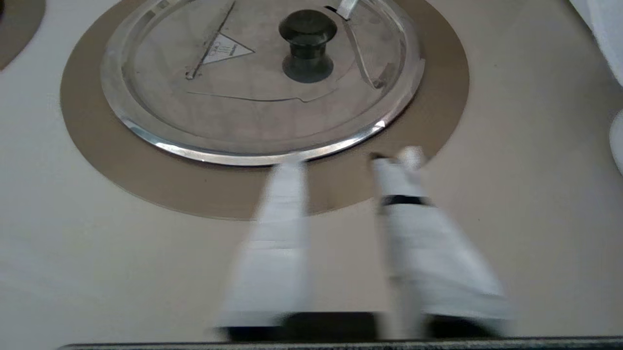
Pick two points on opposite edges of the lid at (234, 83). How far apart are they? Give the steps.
Real size ≈ 22.9 cm
Opposite edges: (101, 83), (419, 83)
Size in the image = 419 - 101 = 318 px
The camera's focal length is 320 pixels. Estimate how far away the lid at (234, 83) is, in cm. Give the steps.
Depth = focal length · real size / size in the image = 320 · 22.9 / 318 = 23.0 cm
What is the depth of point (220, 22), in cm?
27.1
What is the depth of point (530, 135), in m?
0.20
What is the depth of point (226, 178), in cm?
18.6
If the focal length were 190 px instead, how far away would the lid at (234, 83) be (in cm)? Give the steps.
Depth = focal length · real size / size in the image = 190 · 22.9 / 318 = 13.7 cm
